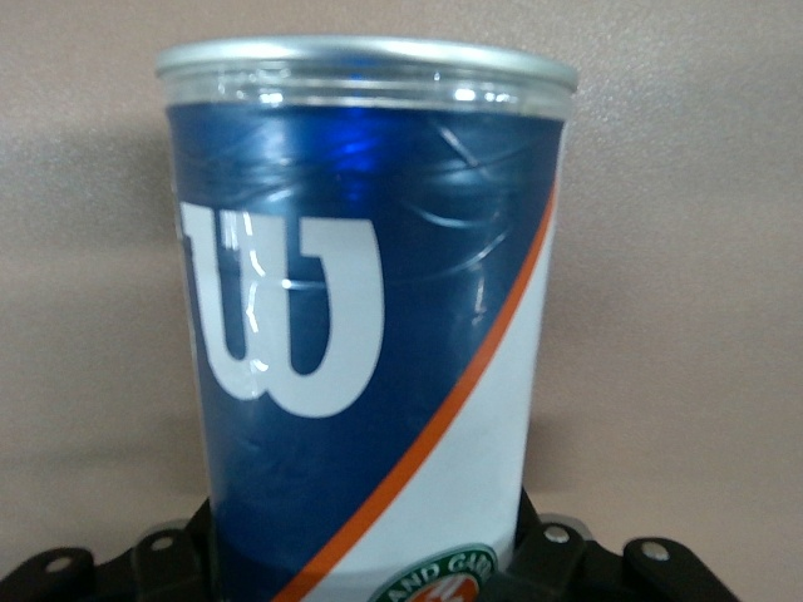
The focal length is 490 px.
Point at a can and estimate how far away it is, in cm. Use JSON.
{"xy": [366, 181], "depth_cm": 7.4}
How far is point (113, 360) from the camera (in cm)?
15.1
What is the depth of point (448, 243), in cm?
8.0
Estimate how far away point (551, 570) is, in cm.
9.7
